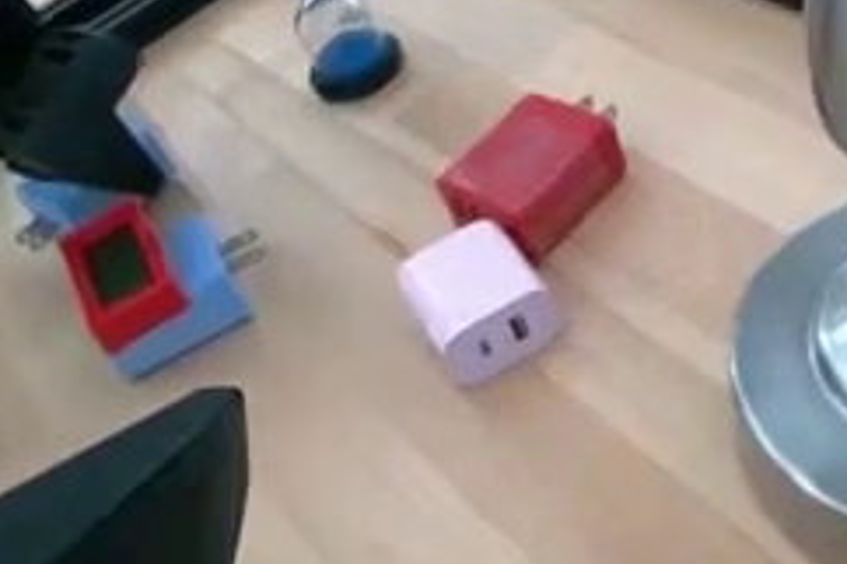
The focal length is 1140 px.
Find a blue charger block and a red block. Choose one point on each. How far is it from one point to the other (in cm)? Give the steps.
Blue charger block: at (215, 313), depth ≈ 43.3 cm
Red block: at (537, 173), depth ≈ 41.2 cm
Gap in the image plane ≈ 13.3 cm
Depth gap = 43.3 − 41.2 = 2.1 cm
Total distance = √(gap in the image plane² + depth gap²) = √(13.3² + 2.1²) = 13.5 cm
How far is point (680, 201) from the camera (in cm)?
41.7
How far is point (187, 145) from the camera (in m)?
0.541
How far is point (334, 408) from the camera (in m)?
0.398
